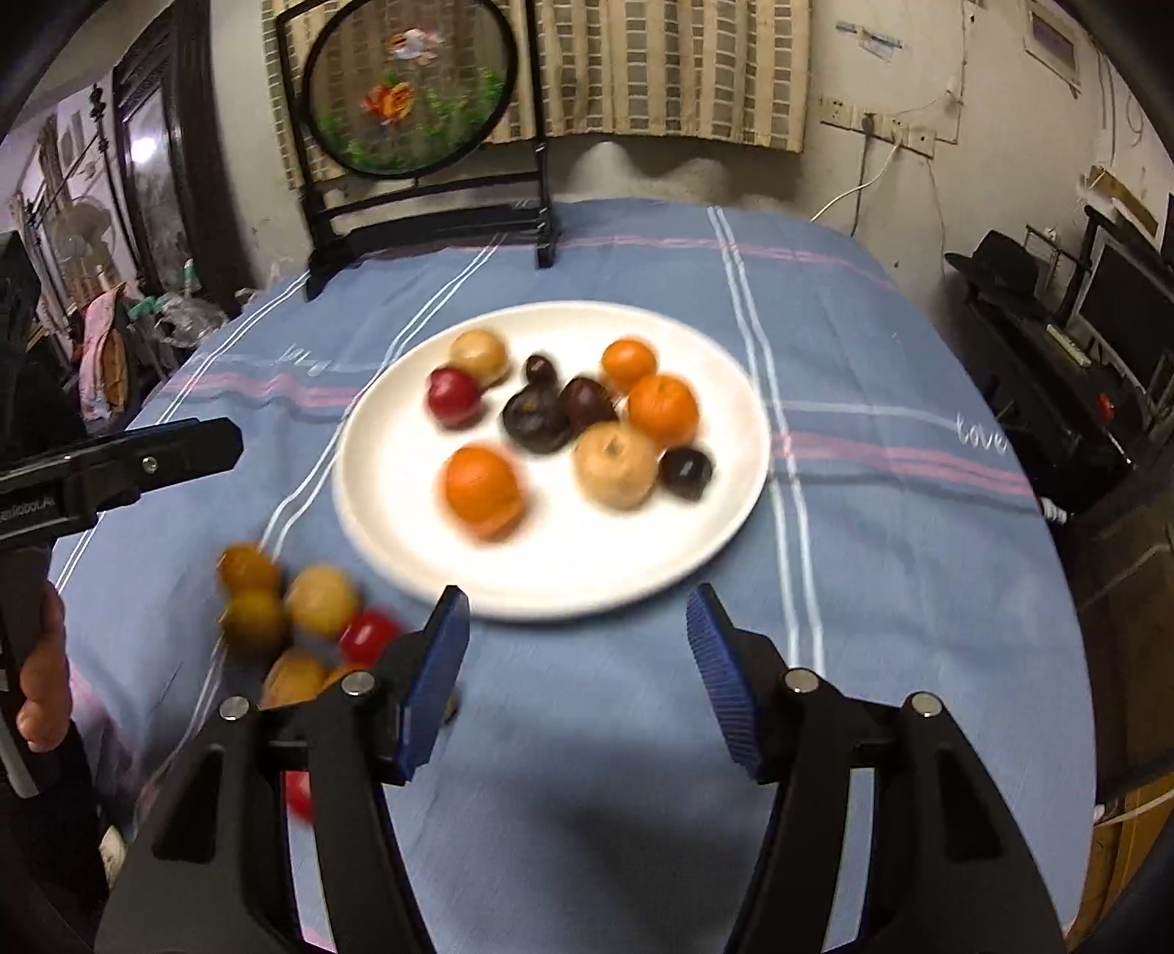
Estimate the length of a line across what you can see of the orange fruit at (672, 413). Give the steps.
Actual size ≈ 4.4 cm
Endpoints: (634, 386), (696, 430)
Size in the image = √((696 - 634)² + (430 - 386)²) = 76 px
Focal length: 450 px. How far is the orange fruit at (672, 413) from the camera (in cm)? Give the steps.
Distance = focal length · actual size / size in the image = 450 · 4.4 / 76 = 26.1 cm
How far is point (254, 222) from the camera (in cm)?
112.7
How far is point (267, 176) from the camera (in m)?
0.992
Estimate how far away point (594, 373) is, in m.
0.319
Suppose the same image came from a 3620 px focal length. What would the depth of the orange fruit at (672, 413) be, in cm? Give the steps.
Distance = focal length · actual size / size in the image = 3620 · 4.4 / 76 = 209.6 cm
